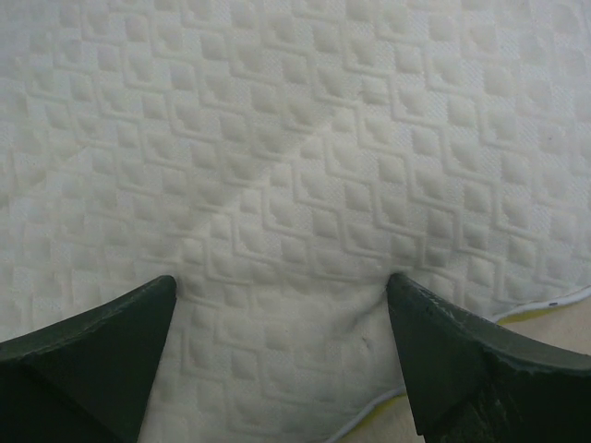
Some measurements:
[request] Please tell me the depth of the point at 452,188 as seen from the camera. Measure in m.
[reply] around 0.127 meters
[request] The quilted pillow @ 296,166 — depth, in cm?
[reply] around 13.0 centimeters
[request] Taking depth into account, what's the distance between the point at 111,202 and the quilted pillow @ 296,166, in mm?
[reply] around 72 millimeters
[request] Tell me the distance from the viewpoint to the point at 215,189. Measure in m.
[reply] around 0.132 meters
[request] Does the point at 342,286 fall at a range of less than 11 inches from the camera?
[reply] yes
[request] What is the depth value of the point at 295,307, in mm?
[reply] around 134 millimeters
